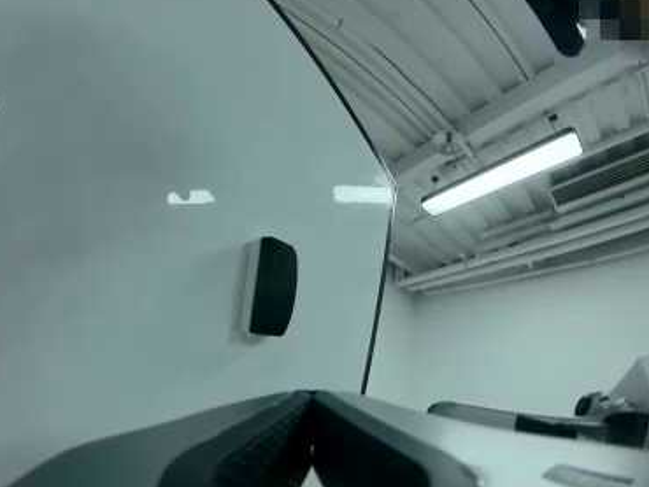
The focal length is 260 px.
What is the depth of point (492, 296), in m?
2.48
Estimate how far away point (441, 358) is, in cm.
266.4
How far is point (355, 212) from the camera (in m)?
0.50
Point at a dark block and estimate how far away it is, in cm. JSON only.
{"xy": [272, 284], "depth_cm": 29.7}
